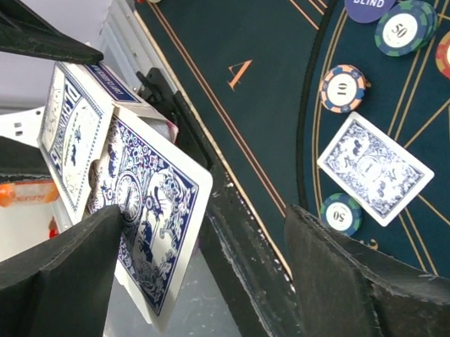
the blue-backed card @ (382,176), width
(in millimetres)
Approx. 61 mm
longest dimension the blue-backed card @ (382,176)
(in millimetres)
Approx. 87 mm
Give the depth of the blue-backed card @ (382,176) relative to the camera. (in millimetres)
Approx. 320 mm
